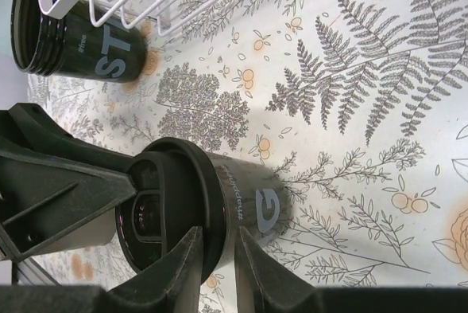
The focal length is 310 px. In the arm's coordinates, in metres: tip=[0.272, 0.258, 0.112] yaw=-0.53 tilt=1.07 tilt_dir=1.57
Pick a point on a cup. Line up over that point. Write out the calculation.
Cup: at (67, 47)
Where the gripper would land: (315, 220)
Gap right in the picture: about -0.189 m
Gap up in the picture: about 0.149 m
Picture right, in the arm's axes = (cos(yaw), sin(yaw)) = (cos(-0.53), sin(-0.53)) = (0.863, -0.506)
Picture up, in the arm's axes = (-sin(yaw), cos(yaw)) = (0.506, 0.863)
Move = gap right * picture right + gap up * picture up = -0.189 * (0.863, -0.506) + 0.149 * (0.506, 0.863) = (-0.088, 0.224) m
Goal = tip + move = (0.272, 0.258) + (-0.088, 0.224) = (0.184, 0.482) m
Distance to move = sqrt((-0.088)^2 + 0.224^2) = 0.241 m
Lined up to begin with (within 0.02 m)? 0.241 >= 0.02, so no
